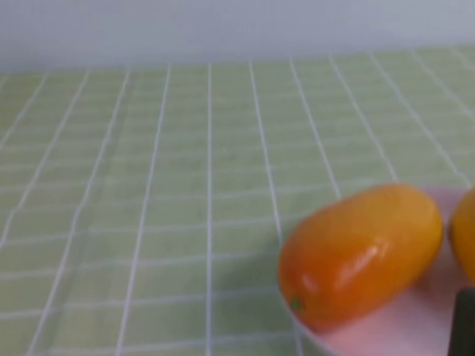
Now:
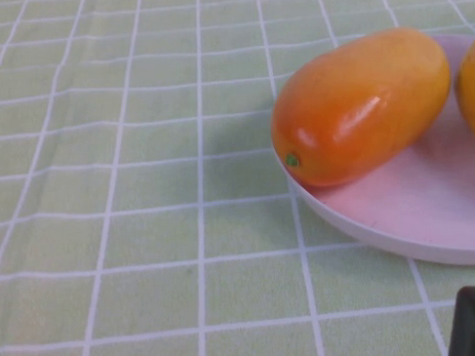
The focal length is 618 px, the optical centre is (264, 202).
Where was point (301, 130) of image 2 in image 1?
[305, 277]
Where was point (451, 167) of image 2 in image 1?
[448, 309]
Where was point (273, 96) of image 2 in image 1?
[278, 239]
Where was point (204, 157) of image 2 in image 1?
[213, 295]
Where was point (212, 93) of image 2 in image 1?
[221, 233]
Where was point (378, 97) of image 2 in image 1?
[376, 248]
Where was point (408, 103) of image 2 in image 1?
[404, 249]
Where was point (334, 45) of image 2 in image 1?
[335, 193]
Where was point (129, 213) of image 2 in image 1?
[139, 350]
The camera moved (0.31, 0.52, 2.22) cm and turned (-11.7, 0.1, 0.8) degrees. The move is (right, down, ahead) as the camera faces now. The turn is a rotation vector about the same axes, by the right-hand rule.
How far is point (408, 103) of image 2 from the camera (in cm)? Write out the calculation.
Same point in image 1: (404, 249)
Lens distortion: small
Without the rotation = (404, 249) rotated by (11.7, -0.1, -0.8) degrees = (403, 120)
Shift in y = 120 - 103 = 17 px
Pixels from centre = 120 - 202 = -82 px
Depth = (focal length * move down - pixels from centre * move ahead) / shift = (618 * 0.52 - (-82) * 2.22) / 17 = (321.36 - (-182.04)) / 17 = 503.4 / 17 = 29.6 cm
